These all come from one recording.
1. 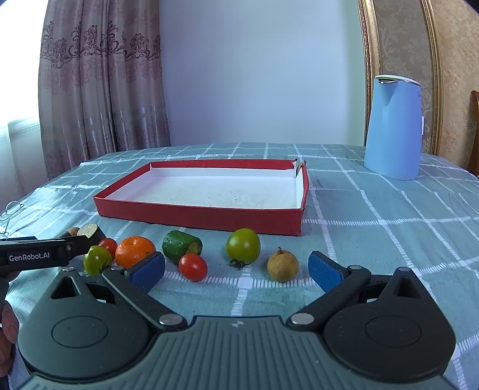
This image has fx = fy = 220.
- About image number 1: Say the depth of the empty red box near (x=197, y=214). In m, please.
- 0.266 m
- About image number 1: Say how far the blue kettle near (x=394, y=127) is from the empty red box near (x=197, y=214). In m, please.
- 0.438 m
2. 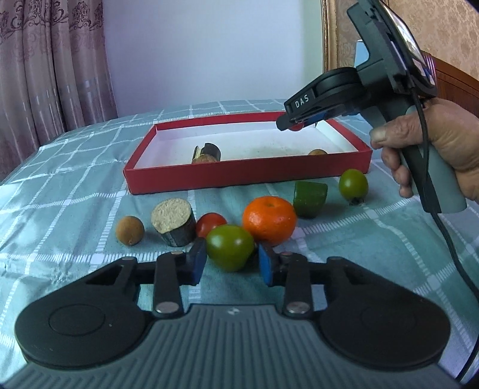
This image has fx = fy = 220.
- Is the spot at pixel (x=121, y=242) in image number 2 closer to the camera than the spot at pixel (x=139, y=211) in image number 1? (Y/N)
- Y
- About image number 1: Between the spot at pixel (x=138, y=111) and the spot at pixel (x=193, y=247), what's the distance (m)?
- 1.310 m
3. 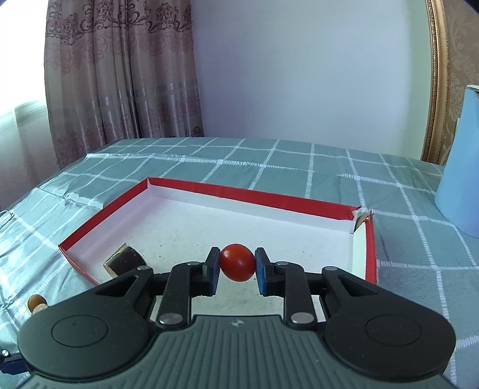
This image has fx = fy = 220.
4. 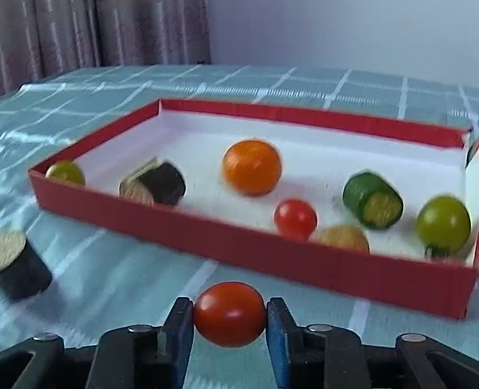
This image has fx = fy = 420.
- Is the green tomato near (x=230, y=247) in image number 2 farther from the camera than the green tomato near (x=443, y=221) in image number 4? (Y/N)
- N
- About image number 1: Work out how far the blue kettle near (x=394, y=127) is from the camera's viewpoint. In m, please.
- 0.380 m
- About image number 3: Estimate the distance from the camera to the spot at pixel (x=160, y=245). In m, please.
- 0.252 m
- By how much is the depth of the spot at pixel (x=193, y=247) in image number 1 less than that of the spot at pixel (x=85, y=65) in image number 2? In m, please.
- 0.684 m
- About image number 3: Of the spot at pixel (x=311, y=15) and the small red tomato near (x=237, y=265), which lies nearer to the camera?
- the small red tomato near (x=237, y=265)
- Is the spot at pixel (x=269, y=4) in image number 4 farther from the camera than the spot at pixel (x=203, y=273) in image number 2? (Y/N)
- Y
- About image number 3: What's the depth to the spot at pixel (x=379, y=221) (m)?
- 0.265 m
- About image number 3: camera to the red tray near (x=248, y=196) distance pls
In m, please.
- 0.285 m
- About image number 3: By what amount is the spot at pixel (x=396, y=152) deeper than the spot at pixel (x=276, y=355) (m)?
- 0.739 m
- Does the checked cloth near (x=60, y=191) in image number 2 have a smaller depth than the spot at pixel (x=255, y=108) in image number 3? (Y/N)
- Y
